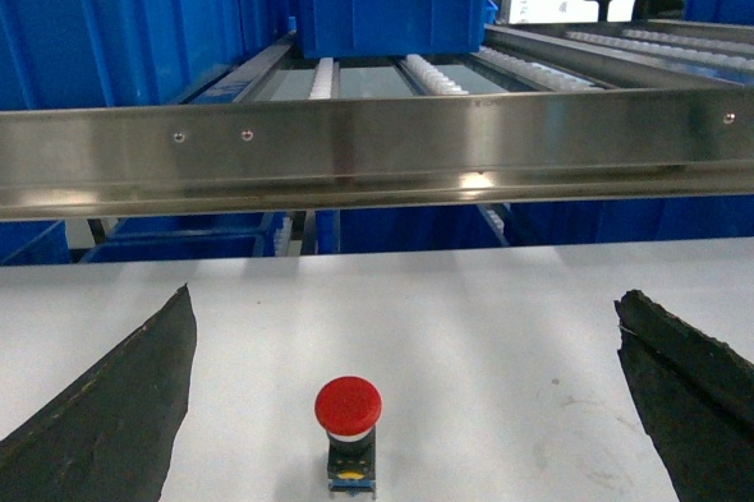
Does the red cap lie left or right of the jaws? left
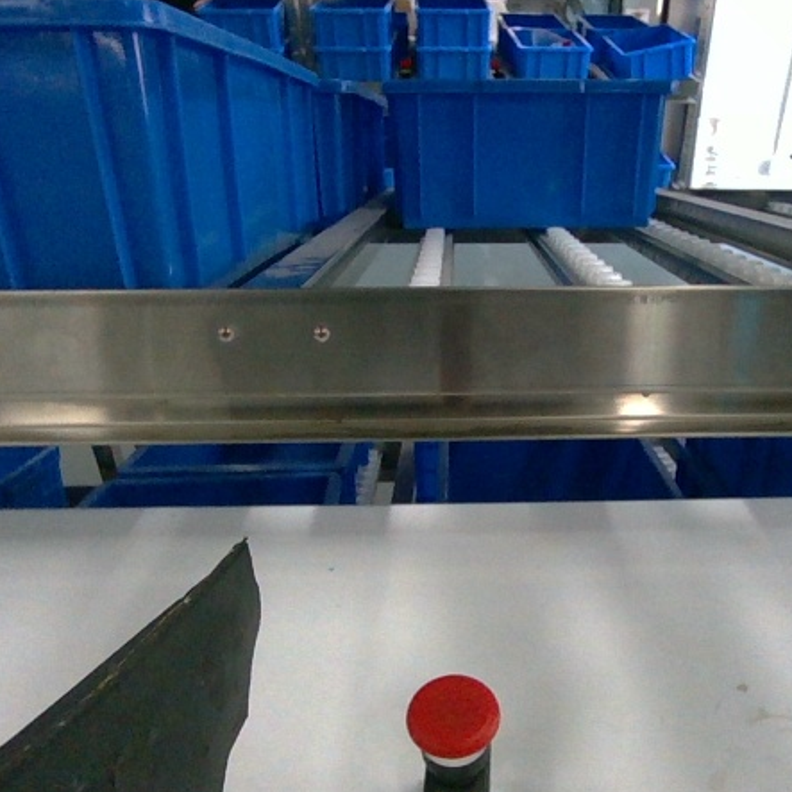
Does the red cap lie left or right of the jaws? left
